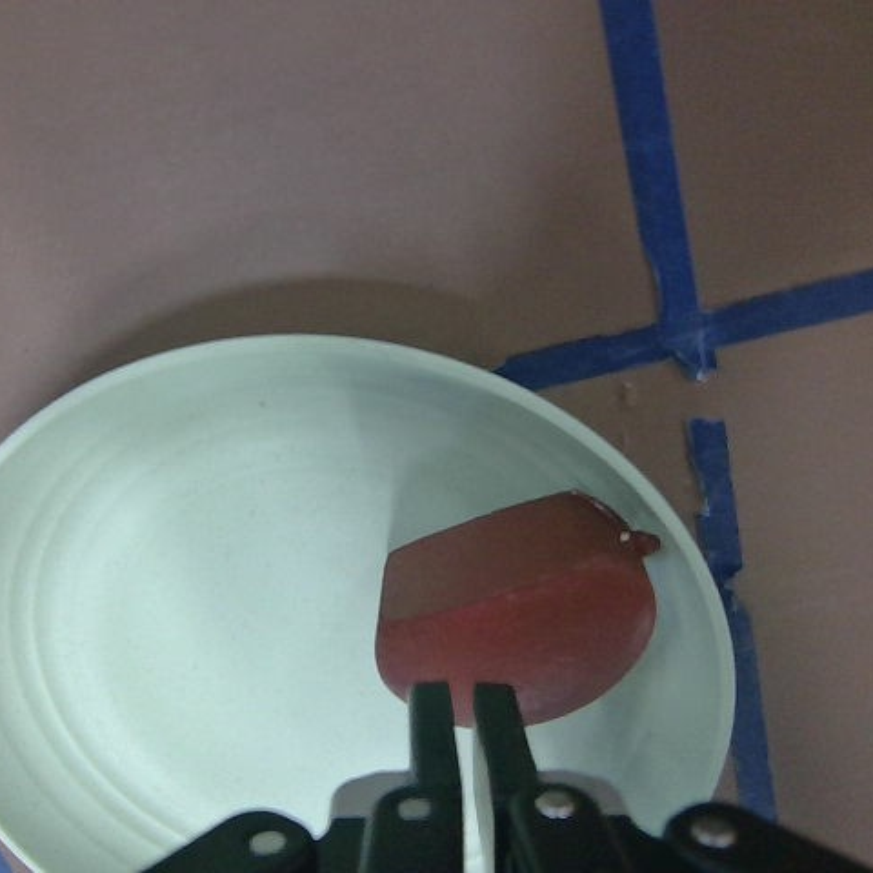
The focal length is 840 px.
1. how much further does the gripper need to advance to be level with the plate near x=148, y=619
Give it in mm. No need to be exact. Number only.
64
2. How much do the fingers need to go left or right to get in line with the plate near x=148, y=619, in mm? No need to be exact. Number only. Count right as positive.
-78
